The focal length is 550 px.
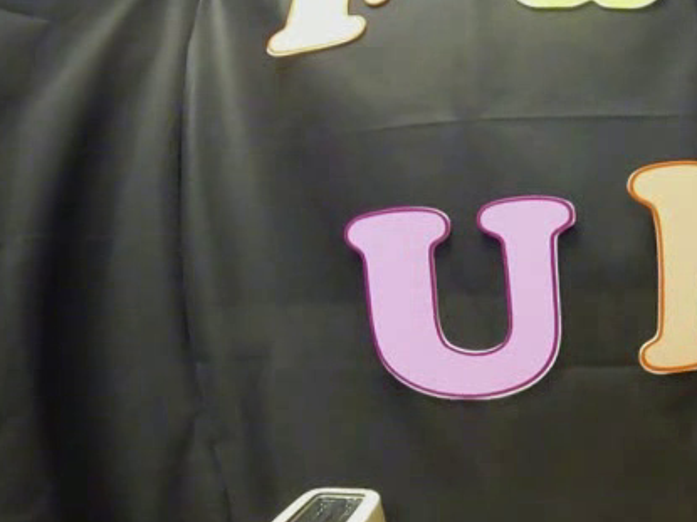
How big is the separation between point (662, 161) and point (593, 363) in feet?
1.03

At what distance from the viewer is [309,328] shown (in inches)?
30.97

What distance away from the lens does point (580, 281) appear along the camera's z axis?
630 mm

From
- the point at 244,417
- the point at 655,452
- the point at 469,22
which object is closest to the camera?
the point at 655,452

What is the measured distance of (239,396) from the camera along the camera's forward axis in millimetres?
834

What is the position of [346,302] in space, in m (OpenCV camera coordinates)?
(-0.003, 0.067, 0.763)

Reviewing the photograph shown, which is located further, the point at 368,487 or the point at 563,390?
the point at 368,487

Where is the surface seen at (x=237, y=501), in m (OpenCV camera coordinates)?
(-0.214, 0.439, 0.817)

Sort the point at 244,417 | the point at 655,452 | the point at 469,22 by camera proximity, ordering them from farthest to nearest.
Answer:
the point at 244,417
the point at 469,22
the point at 655,452

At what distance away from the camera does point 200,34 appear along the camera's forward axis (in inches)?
35.57

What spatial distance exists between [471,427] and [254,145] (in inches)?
23.41

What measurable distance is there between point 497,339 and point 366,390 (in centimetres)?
20.8

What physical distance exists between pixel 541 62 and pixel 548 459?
625 mm

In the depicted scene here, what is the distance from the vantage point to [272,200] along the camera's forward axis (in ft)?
2.71

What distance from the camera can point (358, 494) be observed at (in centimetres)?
70.7

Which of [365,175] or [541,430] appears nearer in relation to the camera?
[541,430]

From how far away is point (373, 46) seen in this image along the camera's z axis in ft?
2.54

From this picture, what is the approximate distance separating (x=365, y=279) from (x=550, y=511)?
1.505 ft

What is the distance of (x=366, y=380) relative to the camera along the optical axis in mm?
749

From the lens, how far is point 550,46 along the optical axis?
25.94 inches

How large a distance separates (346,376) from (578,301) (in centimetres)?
34.9

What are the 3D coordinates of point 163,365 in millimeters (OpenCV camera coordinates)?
(-304, 171, 812)
